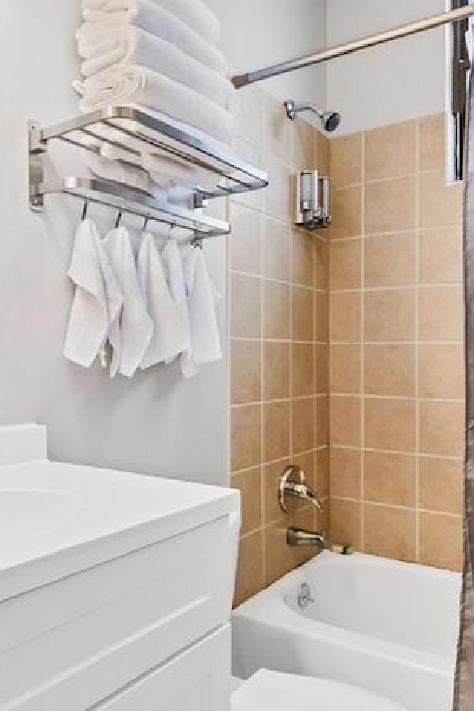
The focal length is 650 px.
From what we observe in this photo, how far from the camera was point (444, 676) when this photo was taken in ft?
5.30

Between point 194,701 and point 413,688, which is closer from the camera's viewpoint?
point 194,701

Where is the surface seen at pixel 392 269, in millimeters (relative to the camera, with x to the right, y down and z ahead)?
(552, -307, 2398)

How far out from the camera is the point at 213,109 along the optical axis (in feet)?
4.78

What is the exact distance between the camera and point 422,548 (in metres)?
2.31

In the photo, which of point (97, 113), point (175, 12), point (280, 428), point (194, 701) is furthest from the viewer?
point (280, 428)

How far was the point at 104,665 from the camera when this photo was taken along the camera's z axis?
0.72 m

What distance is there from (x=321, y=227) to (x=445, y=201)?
1.39ft

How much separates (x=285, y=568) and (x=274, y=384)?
2.02ft

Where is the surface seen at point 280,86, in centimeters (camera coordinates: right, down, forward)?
(14, -90, 220)

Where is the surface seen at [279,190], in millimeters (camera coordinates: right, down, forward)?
(132, -543, 2170)

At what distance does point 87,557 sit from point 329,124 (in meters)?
1.96

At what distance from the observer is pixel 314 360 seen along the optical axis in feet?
7.90

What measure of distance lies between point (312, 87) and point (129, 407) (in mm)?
1544

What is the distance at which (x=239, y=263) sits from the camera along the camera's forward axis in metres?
1.93

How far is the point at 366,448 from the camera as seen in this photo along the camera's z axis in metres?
2.45

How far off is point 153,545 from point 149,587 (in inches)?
2.1

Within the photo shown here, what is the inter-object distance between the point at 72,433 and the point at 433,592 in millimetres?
1431

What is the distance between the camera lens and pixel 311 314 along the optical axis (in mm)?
2384

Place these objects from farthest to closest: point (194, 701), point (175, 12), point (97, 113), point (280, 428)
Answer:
point (280, 428)
point (175, 12)
point (97, 113)
point (194, 701)

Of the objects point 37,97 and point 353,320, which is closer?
point 37,97

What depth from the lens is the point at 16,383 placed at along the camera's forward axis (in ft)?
3.94

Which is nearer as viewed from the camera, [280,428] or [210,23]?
[210,23]
